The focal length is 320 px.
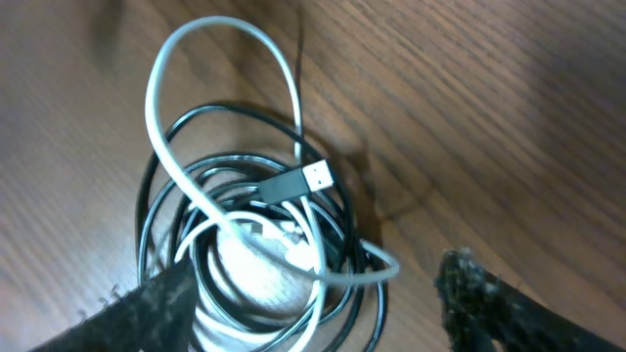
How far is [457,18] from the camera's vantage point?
0.172 m

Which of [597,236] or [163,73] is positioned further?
[163,73]

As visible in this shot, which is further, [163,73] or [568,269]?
[163,73]

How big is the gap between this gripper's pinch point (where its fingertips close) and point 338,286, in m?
0.083

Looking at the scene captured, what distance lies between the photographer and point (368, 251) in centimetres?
17.1

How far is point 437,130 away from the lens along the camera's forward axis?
17.0cm

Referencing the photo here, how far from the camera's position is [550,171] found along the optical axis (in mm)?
161

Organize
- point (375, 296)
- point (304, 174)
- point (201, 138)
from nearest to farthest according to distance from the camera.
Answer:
1. point (304, 174)
2. point (375, 296)
3. point (201, 138)

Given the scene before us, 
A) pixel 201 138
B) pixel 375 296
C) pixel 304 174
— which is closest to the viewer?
pixel 304 174

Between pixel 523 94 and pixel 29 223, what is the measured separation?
30.9 cm

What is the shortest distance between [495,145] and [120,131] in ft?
0.722

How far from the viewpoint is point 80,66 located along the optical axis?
0.207m

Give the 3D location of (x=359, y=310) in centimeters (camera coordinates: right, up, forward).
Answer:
(2.7, -7.3, 17.0)

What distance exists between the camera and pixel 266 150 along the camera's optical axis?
0.184 m

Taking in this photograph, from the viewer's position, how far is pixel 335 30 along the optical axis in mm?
182

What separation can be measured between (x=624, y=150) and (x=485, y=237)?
79mm

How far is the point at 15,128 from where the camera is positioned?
8.37 inches

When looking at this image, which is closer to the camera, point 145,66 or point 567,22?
point 567,22

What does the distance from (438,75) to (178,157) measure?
0.158m

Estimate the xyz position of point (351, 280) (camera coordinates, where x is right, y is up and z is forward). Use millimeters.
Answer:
(21, -55, 164)

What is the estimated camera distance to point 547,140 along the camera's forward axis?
0.531 ft

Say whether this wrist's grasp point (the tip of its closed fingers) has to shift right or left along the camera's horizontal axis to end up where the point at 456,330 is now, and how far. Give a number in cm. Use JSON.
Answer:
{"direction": "right", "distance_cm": 4.0}

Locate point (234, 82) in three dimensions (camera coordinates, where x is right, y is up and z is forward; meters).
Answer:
(-0.045, 0.055, 0.190)

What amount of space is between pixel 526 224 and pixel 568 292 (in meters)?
0.038

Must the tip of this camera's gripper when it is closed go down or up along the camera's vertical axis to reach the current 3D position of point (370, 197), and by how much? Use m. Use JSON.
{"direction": "up", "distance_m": 0.023}

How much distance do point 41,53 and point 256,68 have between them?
0.153m

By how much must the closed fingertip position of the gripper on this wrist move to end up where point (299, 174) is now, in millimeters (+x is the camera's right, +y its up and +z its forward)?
(-5, 35, 54)
